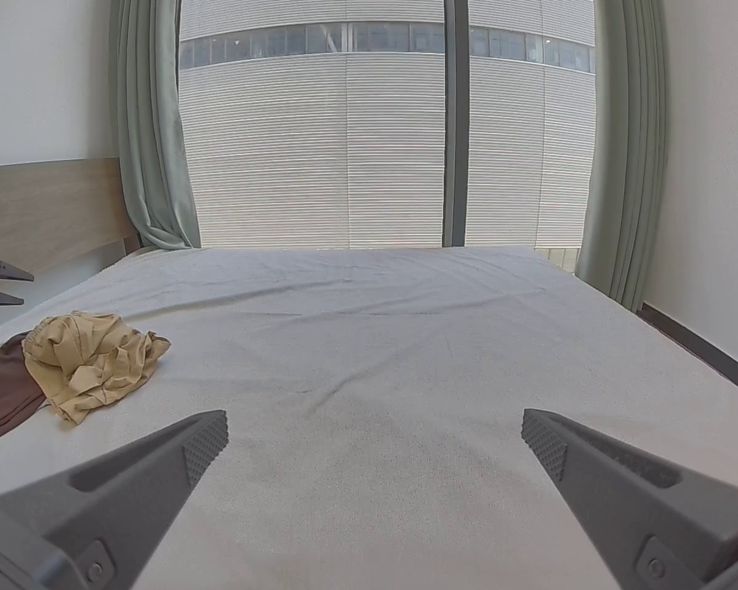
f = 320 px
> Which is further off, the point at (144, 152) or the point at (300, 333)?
The point at (144, 152)
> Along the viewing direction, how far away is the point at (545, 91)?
4.1 ft
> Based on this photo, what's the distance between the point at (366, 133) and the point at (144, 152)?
3.5 ft
